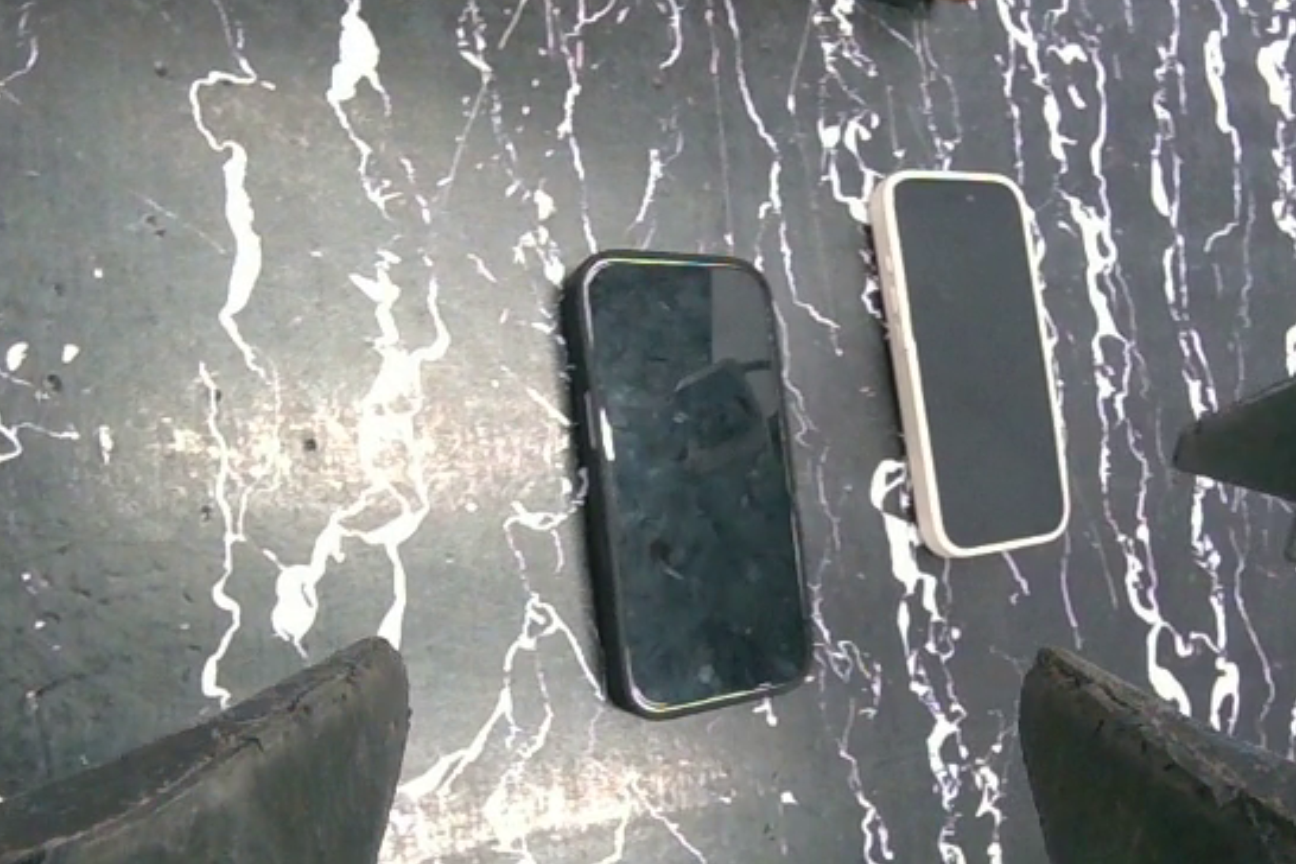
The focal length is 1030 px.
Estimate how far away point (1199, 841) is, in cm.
9.3
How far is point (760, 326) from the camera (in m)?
0.368
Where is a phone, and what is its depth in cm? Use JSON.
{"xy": [950, 221], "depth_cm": 40.5}
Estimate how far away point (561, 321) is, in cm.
33.2
